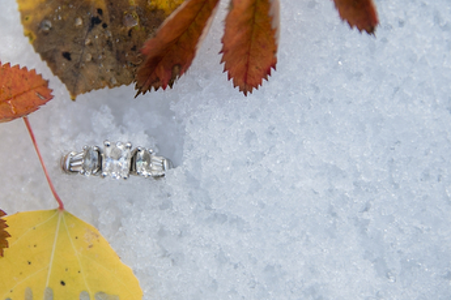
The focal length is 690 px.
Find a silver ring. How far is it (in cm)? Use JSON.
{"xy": [115, 162], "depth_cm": 12.6}
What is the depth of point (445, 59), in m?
0.13
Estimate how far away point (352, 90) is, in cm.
12.7
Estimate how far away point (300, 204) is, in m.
0.13
